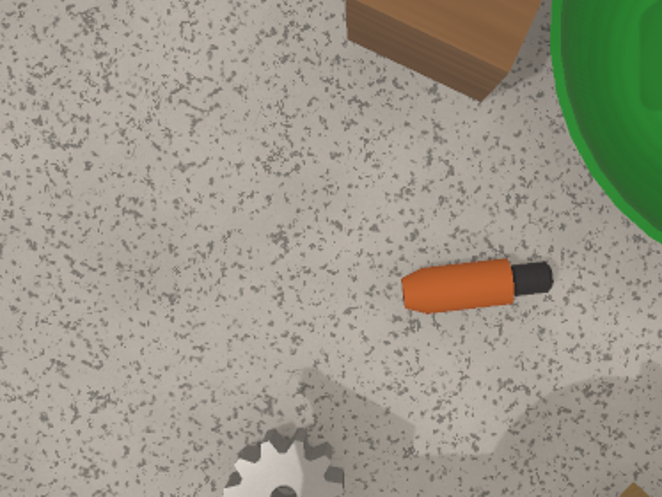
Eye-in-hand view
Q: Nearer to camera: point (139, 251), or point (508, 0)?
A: point (508, 0)
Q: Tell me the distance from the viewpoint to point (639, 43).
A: ~25.5 cm
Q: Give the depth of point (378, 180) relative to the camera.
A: ~26.3 cm
